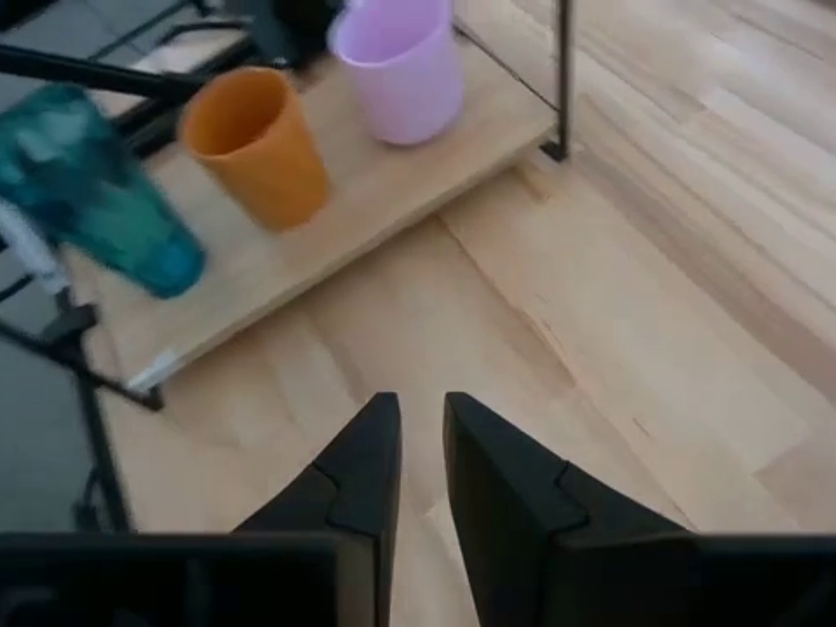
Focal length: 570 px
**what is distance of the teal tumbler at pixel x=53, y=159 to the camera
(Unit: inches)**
13.5 in

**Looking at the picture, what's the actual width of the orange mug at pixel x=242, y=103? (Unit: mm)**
78 mm

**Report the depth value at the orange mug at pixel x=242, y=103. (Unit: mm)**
440 mm

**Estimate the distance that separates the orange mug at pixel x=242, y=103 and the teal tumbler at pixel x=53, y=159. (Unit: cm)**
15.3 cm

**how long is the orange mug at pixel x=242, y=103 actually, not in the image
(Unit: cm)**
12.3 cm

